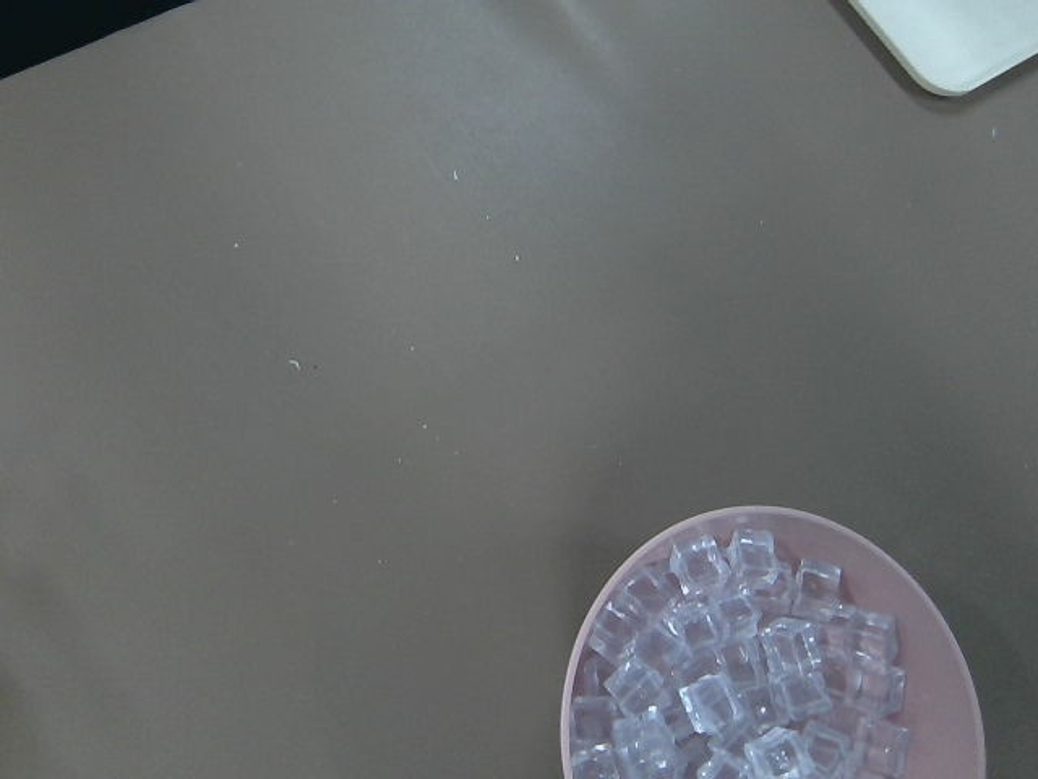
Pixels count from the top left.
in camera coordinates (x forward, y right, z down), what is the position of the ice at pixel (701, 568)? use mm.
[380, 91, 88]
